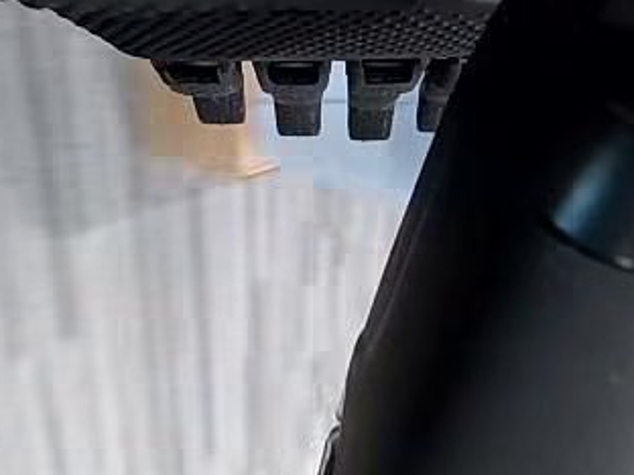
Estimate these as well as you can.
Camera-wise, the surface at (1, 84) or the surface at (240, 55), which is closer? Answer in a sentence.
The surface at (240, 55) is closer to the camera.
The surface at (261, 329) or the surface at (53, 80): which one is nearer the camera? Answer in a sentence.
The surface at (53, 80) is closer to the camera.
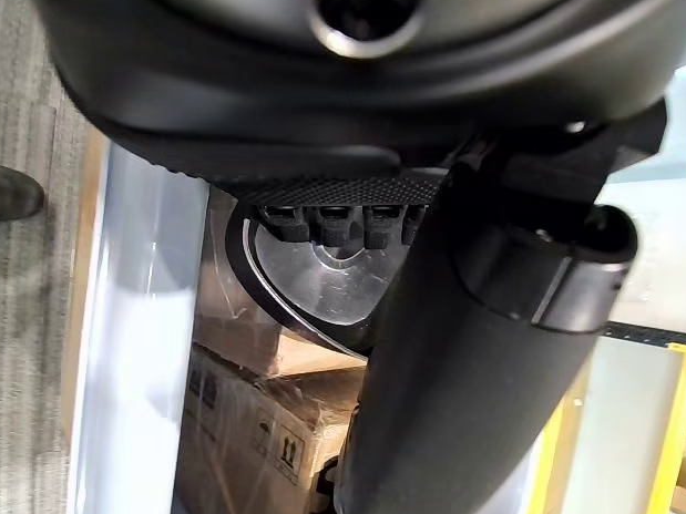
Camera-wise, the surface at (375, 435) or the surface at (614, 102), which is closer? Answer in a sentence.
The surface at (614, 102) is closer to the camera.
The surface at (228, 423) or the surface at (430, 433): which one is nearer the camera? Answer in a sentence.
The surface at (430, 433) is closer to the camera.
